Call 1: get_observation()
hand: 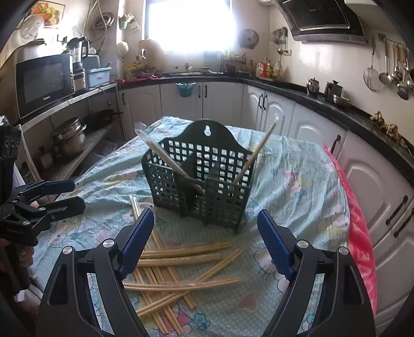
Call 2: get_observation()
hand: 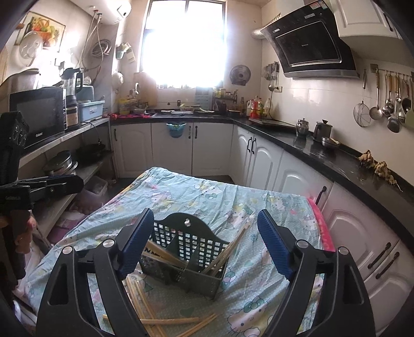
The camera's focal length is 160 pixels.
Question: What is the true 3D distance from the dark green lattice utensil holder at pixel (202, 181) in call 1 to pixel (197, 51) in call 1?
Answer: ~2.044 metres

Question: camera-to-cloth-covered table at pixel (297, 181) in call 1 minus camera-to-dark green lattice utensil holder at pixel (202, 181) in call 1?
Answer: By about 0.143 metres.

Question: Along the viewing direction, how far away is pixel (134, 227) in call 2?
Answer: It's 0.090 metres away.

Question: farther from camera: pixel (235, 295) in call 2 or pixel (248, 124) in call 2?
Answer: Pixel (248, 124) in call 2 is more distant.

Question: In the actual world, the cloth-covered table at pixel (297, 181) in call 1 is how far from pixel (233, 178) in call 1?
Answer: Estimated: 0.208 metres.

